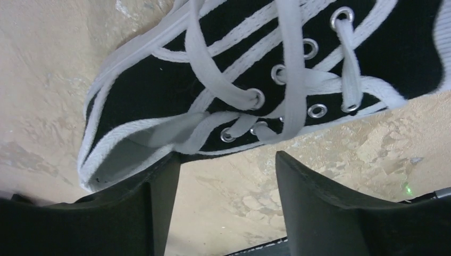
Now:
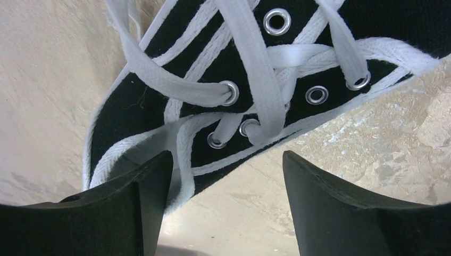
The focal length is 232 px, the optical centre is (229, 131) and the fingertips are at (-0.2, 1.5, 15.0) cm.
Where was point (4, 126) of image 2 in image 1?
out of view
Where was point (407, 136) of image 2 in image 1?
[350, 151]
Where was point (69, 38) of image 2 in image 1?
[68, 8]
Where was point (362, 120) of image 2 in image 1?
[321, 135]
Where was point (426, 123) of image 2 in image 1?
[364, 144]
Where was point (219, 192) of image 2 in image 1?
[185, 173]
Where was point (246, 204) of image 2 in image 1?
[207, 186]
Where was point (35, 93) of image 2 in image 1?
[5, 50]
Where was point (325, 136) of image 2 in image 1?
[289, 141]
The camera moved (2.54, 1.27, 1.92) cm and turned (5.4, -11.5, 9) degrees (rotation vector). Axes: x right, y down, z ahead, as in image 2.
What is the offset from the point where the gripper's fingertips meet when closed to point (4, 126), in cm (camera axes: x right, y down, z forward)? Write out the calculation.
Same point in image 1: out of view, so can't triangulate
Estimated depth: about 24.9 cm
Right of the camera: about -24.6 cm
Down from the camera: about -0.6 cm
Offset = (right, down, depth) - fingertips = (-24.6, -0.6, 24.9) - (-0.2, 1.5, 15.0) = (-24.4, -2.1, 9.9) cm
Between the fingers? no
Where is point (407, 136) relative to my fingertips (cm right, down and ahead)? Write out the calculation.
Same point in image 1: (350, 151)
Lens distortion: small, but there's too little parallax to triangulate reliably
Estimated depth: about 16.2 cm
Right of the camera: about 12.6 cm
Down from the camera: about 0.3 cm
Offset = (right, down, depth) - fingertips = (12.6, 0.3, 16.2) - (-0.2, 1.5, 15.0) = (12.8, -1.2, 1.2) cm
Between the fingers? no
